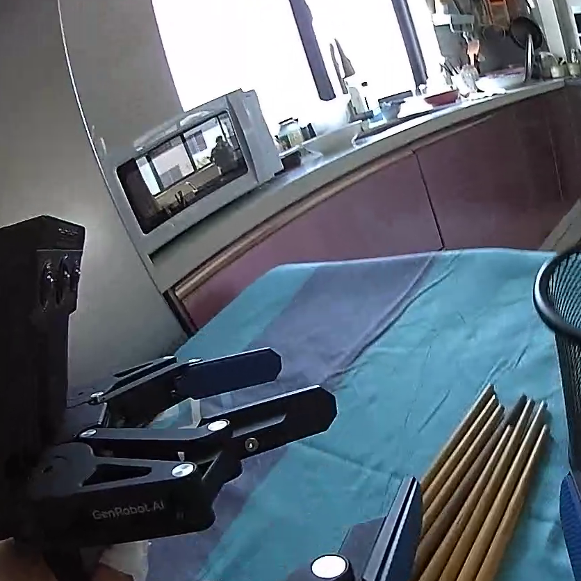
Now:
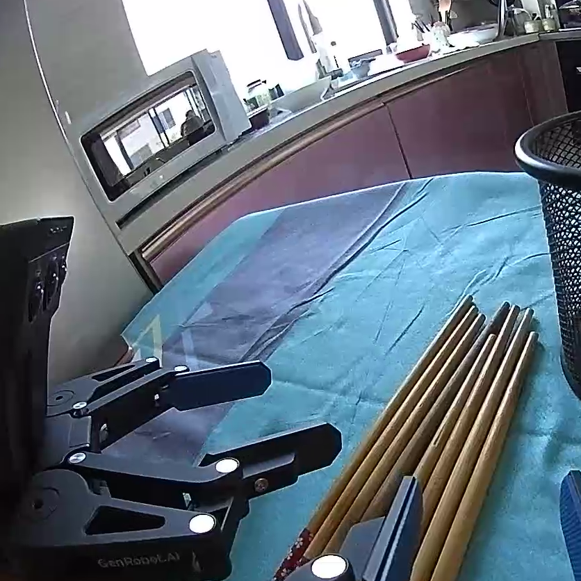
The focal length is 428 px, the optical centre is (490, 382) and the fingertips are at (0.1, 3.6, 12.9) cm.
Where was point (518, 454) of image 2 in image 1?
[526, 536]
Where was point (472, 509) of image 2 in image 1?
out of view
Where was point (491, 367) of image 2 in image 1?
[508, 456]
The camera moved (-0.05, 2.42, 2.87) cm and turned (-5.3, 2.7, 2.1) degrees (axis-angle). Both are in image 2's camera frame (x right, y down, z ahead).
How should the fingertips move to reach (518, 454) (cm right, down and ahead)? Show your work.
Same point in image 1: (526, 536)
Lens distortion: too large to triangulate
Depth ≈ 15.8 cm
Right of the camera = (x - centre x) * depth / focal length = (518 - 490) * 15.8 / 428 = 1.0 cm
Down from the camera = (y - centre y) * depth / focal length = (454 - 382) * 15.8 / 428 = 2.7 cm
Offset = (right, down, depth) - fingertips = (1.0, 2.7, 15.8) - (0.1, 3.6, 12.9) = (0.9, -0.9, 2.9) cm
Would the fingertips close on that exact spot? no
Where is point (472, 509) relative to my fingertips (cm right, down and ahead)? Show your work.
Same point in image 1: out of view, so can't triangulate
Depth ≈ 14.2 cm
Right of the camera ≈ -0.6 cm
Down from the camera ≈ 4.4 cm
Offset = (right, down, depth) - fingertips = (-0.6, 4.4, 14.2) - (0.1, 3.6, 12.9) = (-0.7, 0.8, 1.3) cm
Would the fingertips close on that exact spot? maybe
